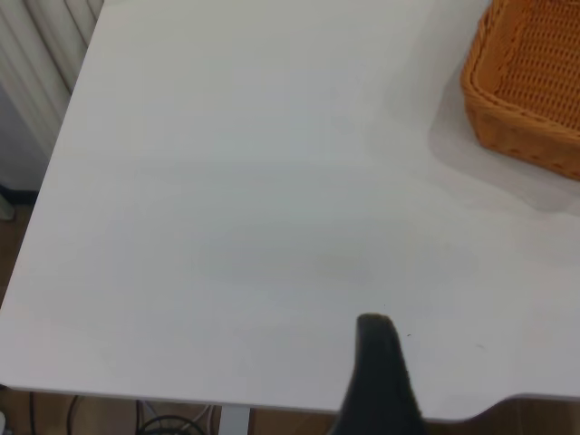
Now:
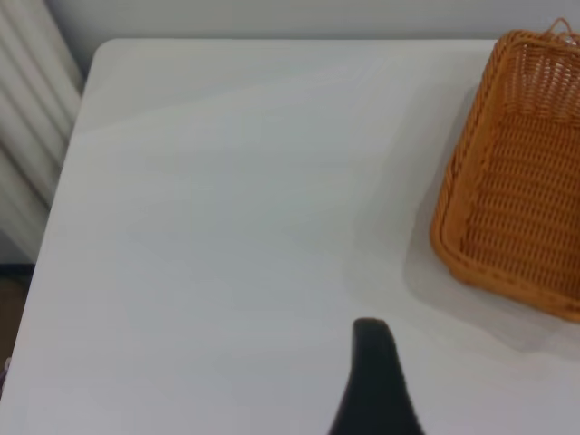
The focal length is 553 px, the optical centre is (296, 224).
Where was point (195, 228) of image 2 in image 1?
[221, 93]
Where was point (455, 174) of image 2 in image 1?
[488, 30]
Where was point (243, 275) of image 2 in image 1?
[267, 136]
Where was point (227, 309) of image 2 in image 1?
[251, 165]
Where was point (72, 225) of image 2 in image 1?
[100, 84]
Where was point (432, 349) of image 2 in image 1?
[454, 208]
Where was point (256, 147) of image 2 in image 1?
[285, 22]
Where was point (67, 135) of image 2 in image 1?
[96, 12]
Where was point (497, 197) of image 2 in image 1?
[527, 72]
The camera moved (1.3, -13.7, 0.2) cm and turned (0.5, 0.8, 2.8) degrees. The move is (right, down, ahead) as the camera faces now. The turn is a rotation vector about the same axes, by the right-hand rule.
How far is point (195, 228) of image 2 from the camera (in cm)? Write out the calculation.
Same point in image 1: (221, 93)
Lens distortion: small
Without the rotation = (221, 93) rotated by (-0.5, -0.8, -2.8) degrees = (207, 102)
Disparity in y = 102 - 228 = -126 px
Pixels from centre = 102 - 224 = -122 px
Depth = (focal length · move down - pixels from centre · move ahead) / disparity = (553 · (-13.7) - (-122) · 0.2) / (-126) = (-7576.1 - (-24.4)) / (-126) = -7551.7 / (-126) = 59.9 cm
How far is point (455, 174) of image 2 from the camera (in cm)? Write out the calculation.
Same point in image 1: (488, 30)
Lens distortion: small
Without the rotation = (488, 30) rotated by (-0.5, -0.8, -2.8) degrees = (469, 27)
Disparity in y = 27 - 174 = -147 px
Pixels from centre = 27 - 224 = -197 px
Depth = (focal length · move down - pixels from centre · move ahead) / disparity = (553 · (-13.7) - (-197) · 0.2) / (-147) = (-7576.1 - (-39.4)) / (-147) = -7536.7 / (-147) = 51.3 cm
